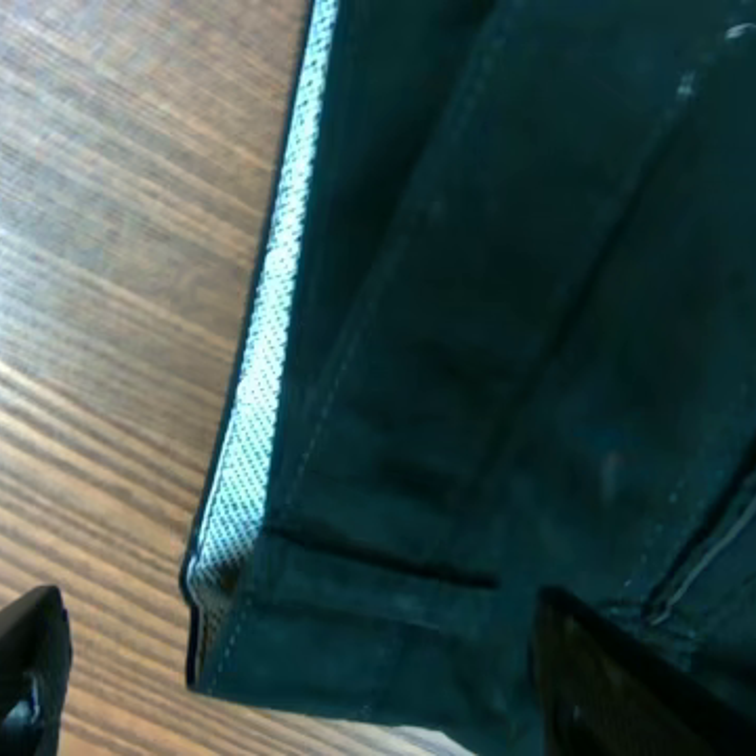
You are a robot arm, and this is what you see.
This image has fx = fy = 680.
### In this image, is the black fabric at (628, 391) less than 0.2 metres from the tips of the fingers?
yes

